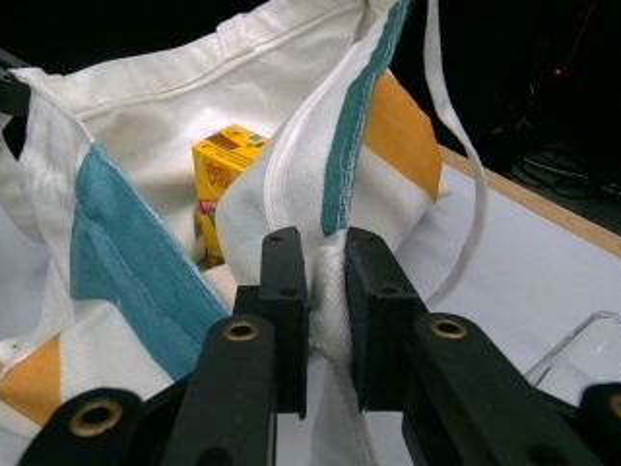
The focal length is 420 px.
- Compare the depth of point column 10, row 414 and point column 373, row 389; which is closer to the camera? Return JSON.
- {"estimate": "point column 373, row 389"}
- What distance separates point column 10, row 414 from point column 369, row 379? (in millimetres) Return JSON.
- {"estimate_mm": 233}
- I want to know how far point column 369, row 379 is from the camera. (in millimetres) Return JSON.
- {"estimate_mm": 81}
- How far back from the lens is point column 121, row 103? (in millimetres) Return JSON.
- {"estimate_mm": 259}
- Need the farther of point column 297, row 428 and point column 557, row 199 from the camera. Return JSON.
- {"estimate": "point column 557, row 199"}
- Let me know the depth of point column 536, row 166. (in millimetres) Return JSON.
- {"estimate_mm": 1801}
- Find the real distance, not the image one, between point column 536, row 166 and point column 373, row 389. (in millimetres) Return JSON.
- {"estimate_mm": 1976}
